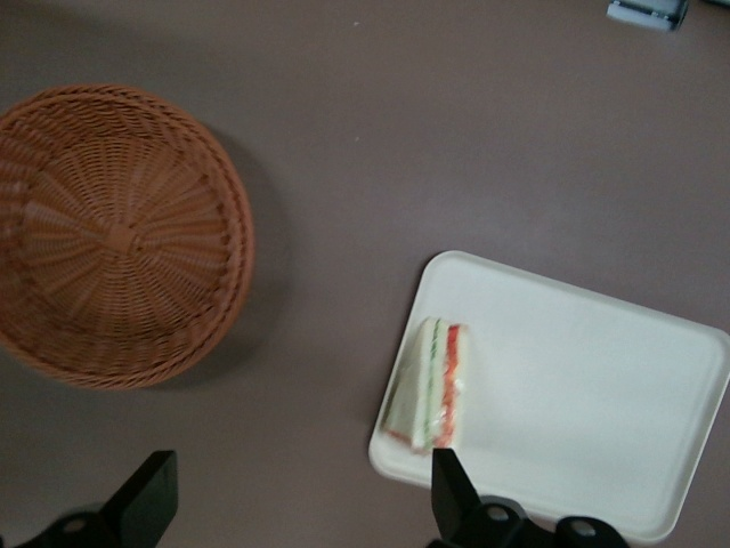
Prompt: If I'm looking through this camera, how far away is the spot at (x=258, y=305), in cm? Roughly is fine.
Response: Its depth is about 48 cm.

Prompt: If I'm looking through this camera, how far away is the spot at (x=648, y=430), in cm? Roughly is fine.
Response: Its depth is about 51 cm.

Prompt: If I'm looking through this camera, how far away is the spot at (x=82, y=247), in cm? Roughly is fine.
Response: Its depth is about 46 cm.

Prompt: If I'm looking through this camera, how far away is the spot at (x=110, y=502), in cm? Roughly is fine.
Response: Its depth is about 11 cm.

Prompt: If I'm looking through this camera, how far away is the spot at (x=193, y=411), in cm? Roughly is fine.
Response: Its depth is about 49 cm.

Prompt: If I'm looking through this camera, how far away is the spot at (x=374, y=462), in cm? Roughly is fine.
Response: Its depth is about 50 cm.

